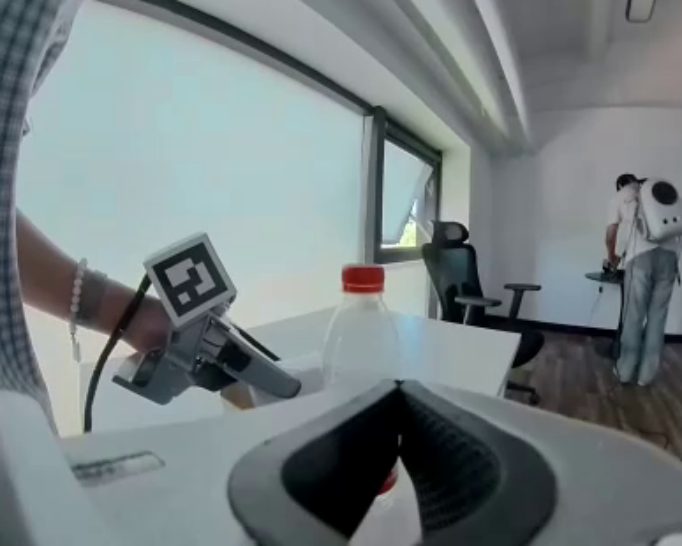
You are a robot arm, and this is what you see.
the surface at [510, 261] z distance from camera = 2.5 metres
the surface at [205, 270] vs the surface at [289, 277] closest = The surface at [205, 270]
the surface at [441, 157] observed depth = 2.0 metres
depth of the surface at [466, 368] = 0.5 metres
